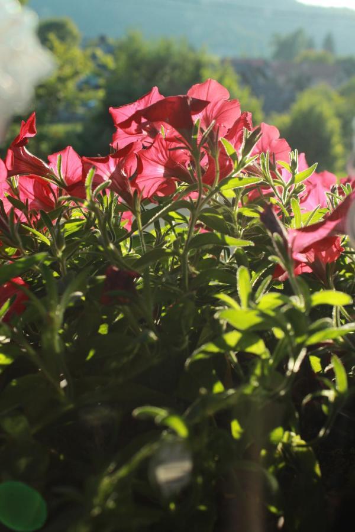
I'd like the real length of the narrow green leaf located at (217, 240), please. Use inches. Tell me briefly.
Looks like 1.5 inches.

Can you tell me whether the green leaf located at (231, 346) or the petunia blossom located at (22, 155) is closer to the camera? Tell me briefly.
The green leaf is closest.

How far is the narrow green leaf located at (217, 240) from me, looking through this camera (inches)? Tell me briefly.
19.3 inches.

